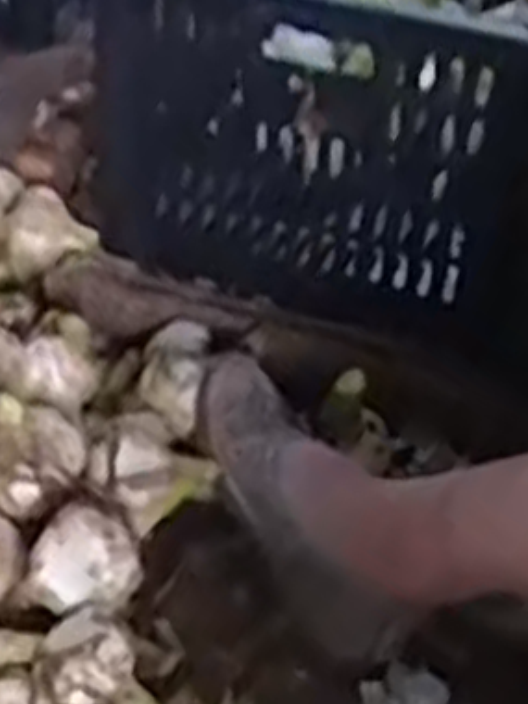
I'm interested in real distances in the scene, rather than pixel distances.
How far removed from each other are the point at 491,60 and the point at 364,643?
340 mm

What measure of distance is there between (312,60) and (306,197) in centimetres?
9.4

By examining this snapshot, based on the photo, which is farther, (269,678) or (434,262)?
(434,262)

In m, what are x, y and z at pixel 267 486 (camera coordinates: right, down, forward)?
(0.002, 0.081, 0.773)

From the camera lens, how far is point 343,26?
778mm

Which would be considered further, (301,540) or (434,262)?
(434,262)

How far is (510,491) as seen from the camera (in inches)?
26.76

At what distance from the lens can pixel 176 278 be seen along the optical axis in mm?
927

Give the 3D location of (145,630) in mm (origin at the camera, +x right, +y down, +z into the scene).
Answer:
(-70, 165, 755)

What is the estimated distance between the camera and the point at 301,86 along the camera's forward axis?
0.793 metres

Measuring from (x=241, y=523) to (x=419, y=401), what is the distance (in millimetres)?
162

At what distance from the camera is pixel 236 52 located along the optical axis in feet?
2.633

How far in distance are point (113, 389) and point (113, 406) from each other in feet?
0.038

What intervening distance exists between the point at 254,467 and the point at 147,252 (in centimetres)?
21.7

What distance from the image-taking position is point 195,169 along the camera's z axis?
34.31 inches

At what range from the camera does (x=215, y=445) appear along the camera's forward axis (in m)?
0.802

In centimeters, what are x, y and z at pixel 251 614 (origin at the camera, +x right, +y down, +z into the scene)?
(-0.8, 16.2, 78.6)

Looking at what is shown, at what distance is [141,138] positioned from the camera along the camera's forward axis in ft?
2.871

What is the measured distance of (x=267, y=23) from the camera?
78.6 cm

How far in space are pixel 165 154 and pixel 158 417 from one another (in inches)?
6.98
